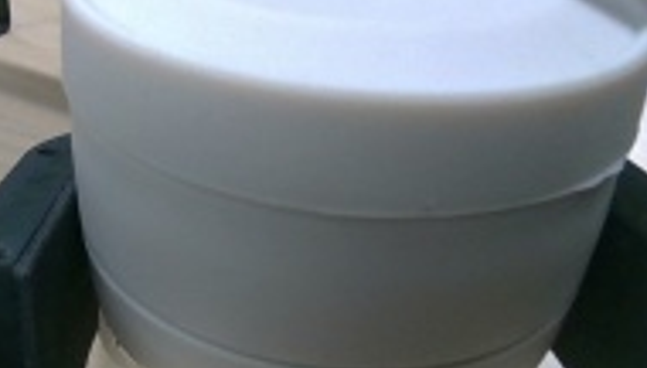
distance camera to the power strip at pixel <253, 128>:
Power strip not visible
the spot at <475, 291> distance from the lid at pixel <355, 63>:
2 centimeters
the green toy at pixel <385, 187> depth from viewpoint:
Not in the image
